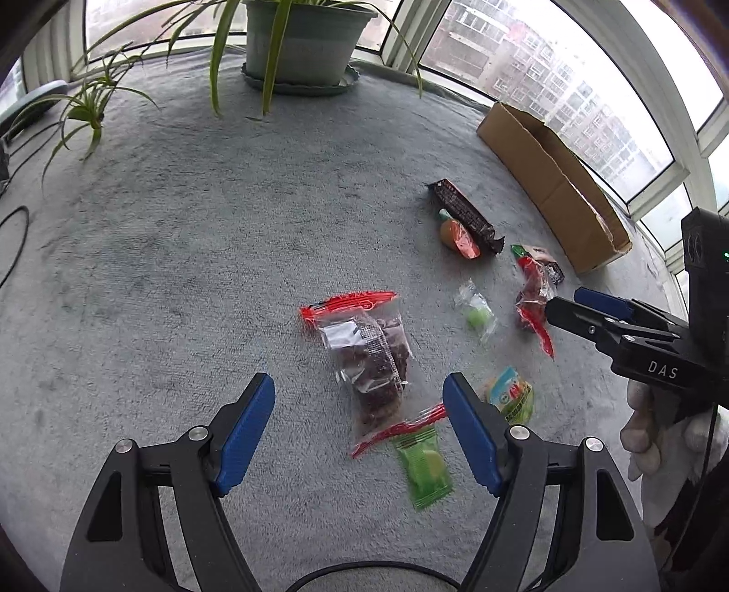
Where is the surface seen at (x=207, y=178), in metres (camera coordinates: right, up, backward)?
(-0.110, 0.090, -0.167)

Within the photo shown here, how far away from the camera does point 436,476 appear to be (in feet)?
0.42

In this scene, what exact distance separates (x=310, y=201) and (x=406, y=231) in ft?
0.23

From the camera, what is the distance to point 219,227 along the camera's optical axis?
15.5 cm

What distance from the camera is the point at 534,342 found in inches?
7.53

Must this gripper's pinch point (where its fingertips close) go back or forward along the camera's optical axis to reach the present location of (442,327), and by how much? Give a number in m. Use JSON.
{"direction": "forward", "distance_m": 0.041}

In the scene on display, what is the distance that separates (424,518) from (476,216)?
204mm

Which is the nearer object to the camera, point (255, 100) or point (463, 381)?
point (463, 381)

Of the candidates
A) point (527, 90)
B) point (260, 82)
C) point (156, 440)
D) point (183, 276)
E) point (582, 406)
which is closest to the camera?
point (156, 440)

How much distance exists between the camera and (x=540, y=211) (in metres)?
0.28

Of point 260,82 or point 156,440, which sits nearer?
point 156,440

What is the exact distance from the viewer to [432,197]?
0.22m

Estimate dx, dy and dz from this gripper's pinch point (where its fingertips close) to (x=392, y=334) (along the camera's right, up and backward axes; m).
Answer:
(0.017, 0.020, -0.004)

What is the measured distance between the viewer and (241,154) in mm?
185

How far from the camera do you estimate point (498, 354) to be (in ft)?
0.58

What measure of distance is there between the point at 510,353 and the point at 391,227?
12.6 cm

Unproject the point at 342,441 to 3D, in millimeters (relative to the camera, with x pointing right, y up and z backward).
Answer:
(-8, -69, -128)

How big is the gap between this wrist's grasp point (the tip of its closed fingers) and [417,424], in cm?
4.0

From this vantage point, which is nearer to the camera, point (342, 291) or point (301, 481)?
point (301, 481)

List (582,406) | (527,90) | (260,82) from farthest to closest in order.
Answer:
(527,90) → (260,82) → (582,406)

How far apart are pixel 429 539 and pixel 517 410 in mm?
95

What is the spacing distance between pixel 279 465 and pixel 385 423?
5.5cm

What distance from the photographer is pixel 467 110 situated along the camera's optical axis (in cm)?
36.1

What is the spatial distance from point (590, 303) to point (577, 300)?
15mm

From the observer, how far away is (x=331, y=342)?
0.13m

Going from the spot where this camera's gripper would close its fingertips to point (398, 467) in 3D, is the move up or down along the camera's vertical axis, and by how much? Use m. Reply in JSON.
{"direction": "down", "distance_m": 0.052}

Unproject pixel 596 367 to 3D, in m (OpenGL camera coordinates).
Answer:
(0.247, -0.068, -0.209)
